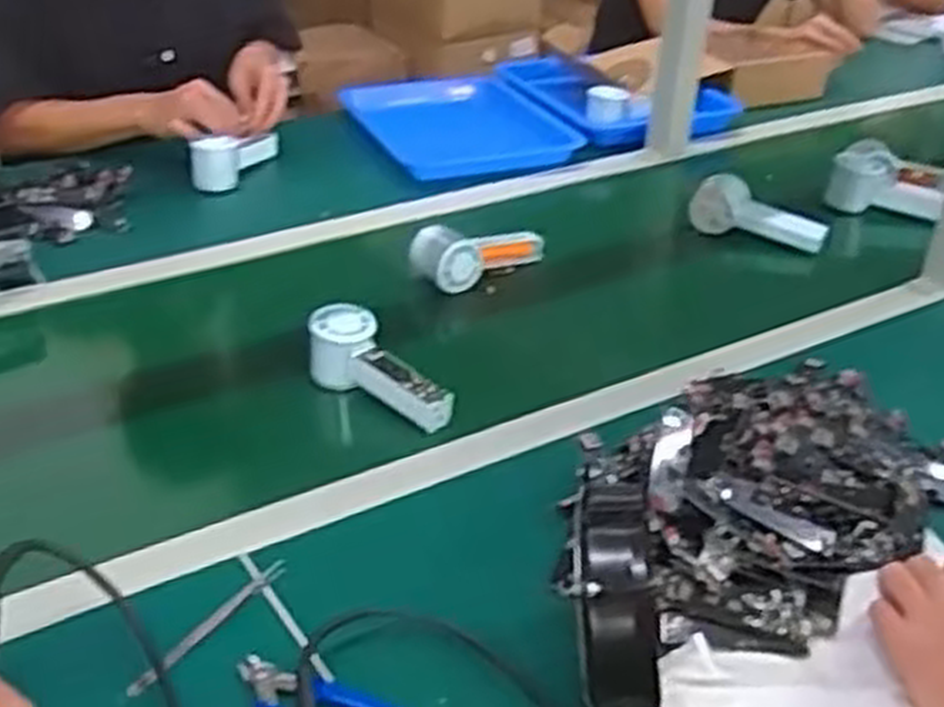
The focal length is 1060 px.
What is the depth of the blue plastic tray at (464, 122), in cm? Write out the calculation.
Opposite edges: (340, 93), (586, 143)
Actual span across the view ≈ 36.5 cm
Apparent span = √((586 - 340)² + (143 - 93)²) = 251 px
Distance = focal length × actual span / apparent span = 1060 × 36.5 / 251 = 154.1 cm
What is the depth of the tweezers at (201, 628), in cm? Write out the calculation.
Opposite edges: (126, 696), (284, 561)
Actual span across the view ≈ 13.5 cm
Apparent span = √((284 - 126)² + (696 - 561)²) = 208 px
Distance = focal length × actual span / apparent span = 1060 × 13.5 / 208 = 68.8 cm
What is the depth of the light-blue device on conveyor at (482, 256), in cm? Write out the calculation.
Opposite edges: (409, 246), (543, 257)
Actual span across the view ≈ 14.5 cm
Apparent span = √((543 - 409)² + (257 - 246)²) = 134 px
Distance = focal length × actual span / apparent span = 1060 × 14.5 / 134 = 114.7 cm
